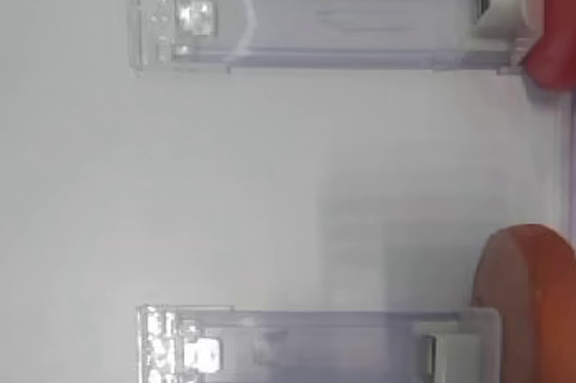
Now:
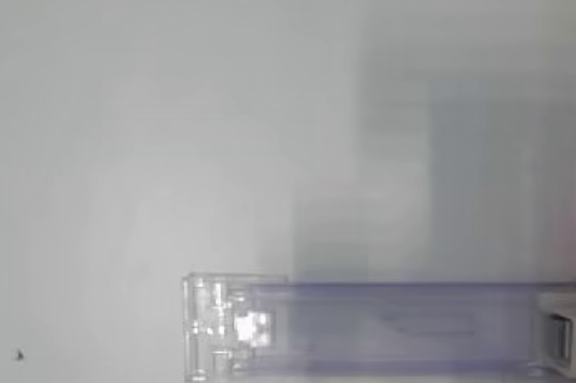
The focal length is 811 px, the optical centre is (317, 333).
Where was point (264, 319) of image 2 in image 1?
[208, 13]
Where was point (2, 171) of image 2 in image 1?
out of view
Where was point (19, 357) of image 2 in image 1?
out of view
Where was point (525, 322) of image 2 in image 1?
[456, 18]
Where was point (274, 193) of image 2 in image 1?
out of view
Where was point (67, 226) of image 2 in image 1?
out of view
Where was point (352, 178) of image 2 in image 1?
out of view
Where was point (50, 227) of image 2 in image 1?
out of view
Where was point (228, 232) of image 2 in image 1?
out of view
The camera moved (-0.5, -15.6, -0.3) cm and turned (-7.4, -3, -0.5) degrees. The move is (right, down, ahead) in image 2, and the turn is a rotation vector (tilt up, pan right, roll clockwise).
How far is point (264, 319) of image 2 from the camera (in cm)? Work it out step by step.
Same point in image 1: (208, 13)
Lens distortion: small
Without the rotation = (208, 13) rotated by (7.4, 3, 0.5) degrees = (249, -114)
Shift in y = -114 − 319 = -433 px
Pixels from centre = -114 − 333 = -447 px
Depth = (focal length × move down − pixels from centre × move ahead) / shift = (811 × (-15.6) − (-447) × (-0.3)) / (-433) = (-12651.6 − 134.1) / (-433) = -12785.7 / (-433) = 29.5 cm
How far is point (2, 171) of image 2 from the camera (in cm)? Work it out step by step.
Same point in image 1: out of view, so can't triangulate
Depth ≈ 28.8 cm
